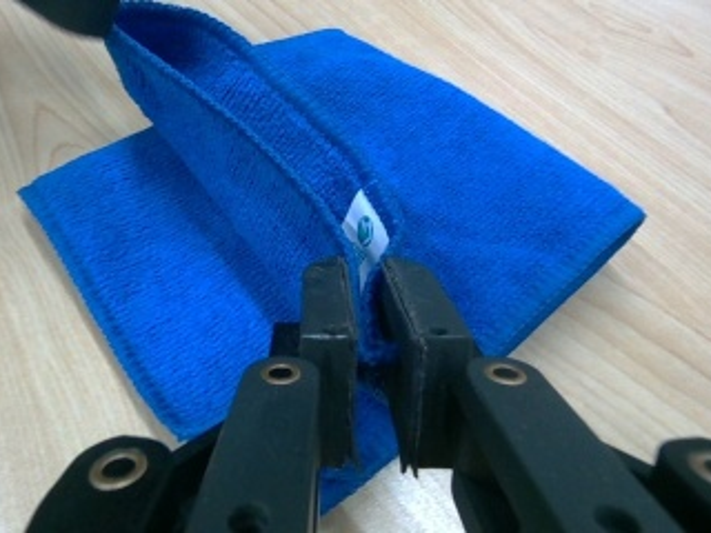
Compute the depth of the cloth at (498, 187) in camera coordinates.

I'd say 6 in.

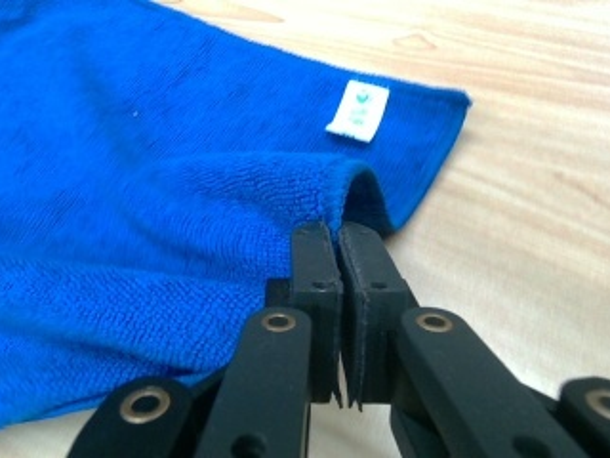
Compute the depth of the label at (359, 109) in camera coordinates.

I'd say 7 in.

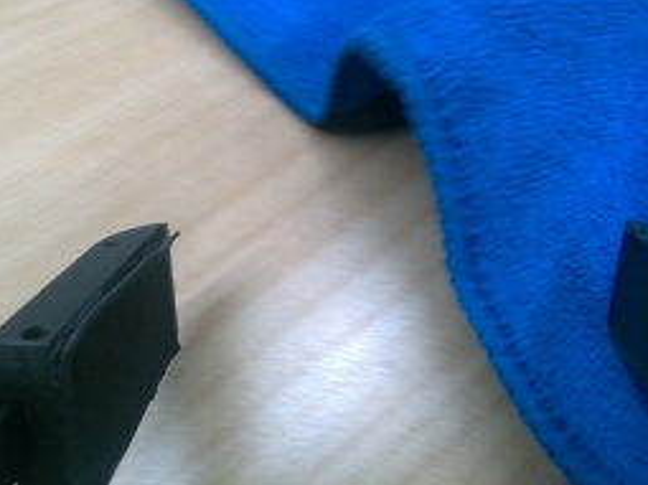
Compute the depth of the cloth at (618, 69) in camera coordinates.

I'd say 4 in.

